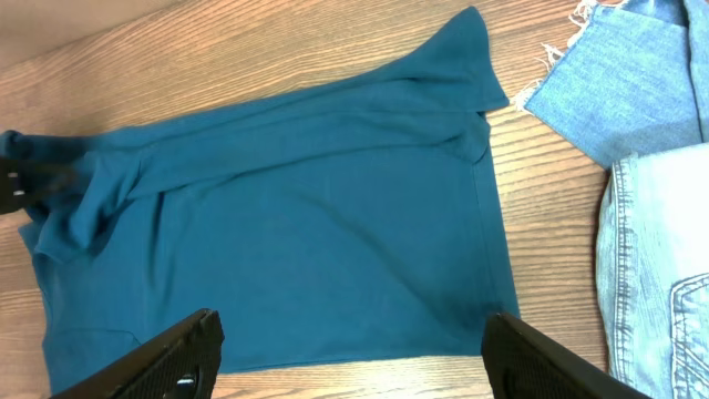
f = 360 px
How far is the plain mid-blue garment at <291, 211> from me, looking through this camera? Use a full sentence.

The plain mid-blue garment at <291, 211> is at a depth of 17.6 inches.

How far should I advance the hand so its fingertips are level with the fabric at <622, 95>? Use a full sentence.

The forward offset of the fabric at <622, 95> from the gripper's fingertips along the gripper's axis is 11.3 inches.

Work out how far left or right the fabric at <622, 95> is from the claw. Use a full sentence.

The side offset from the fingertips to the fabric at <622, 95> works out to 10.3 inches to the right.

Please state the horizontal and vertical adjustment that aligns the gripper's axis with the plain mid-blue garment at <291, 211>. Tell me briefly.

Go 3.0 inches to the left and 5.1 inches down.

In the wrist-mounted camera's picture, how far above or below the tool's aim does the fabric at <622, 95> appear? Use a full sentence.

For the arm to point straight at the fabric at <622, 95>, its up/down shift in the gripper's own frame is 0.7 inches up.

